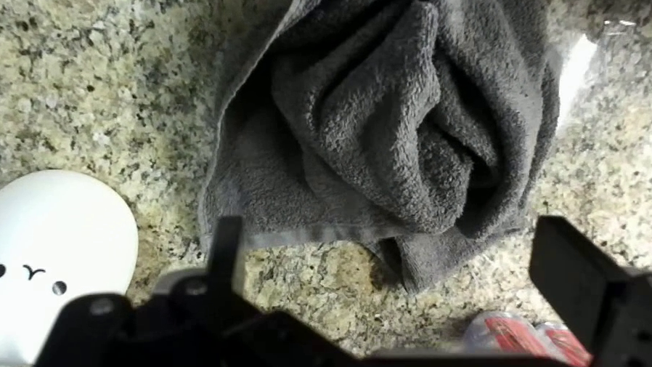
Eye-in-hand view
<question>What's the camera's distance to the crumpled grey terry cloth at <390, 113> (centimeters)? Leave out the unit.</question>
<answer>32.6</answer>
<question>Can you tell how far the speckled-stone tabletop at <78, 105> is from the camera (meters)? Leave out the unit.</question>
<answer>0.393</answer>
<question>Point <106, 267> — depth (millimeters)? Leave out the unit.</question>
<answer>369</answer>
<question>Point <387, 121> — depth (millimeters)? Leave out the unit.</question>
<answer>330</answer>
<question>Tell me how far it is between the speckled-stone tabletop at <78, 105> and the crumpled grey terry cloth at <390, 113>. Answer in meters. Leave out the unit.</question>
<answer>0.237</answer>
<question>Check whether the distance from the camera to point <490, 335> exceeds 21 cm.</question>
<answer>yep</answer>
